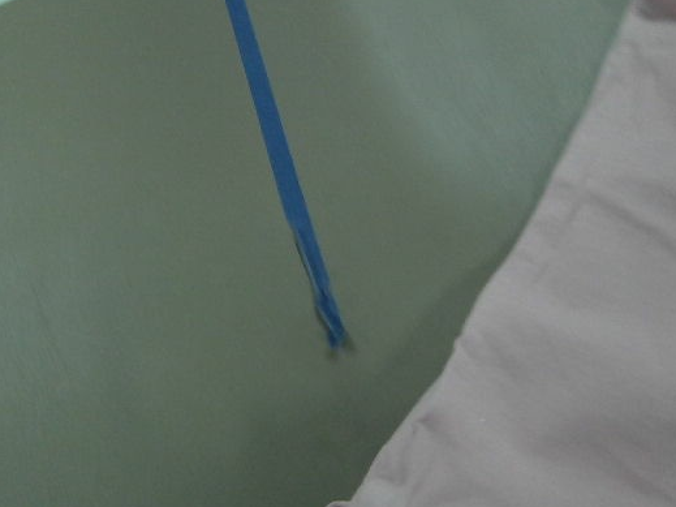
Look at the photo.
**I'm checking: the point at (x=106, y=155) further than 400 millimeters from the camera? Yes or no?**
no

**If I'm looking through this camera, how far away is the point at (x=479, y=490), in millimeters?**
180

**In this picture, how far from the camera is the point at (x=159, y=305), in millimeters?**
248

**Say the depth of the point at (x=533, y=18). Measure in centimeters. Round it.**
27

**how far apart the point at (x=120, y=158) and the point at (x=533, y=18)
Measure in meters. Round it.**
0.19

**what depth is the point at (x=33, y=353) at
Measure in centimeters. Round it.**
25

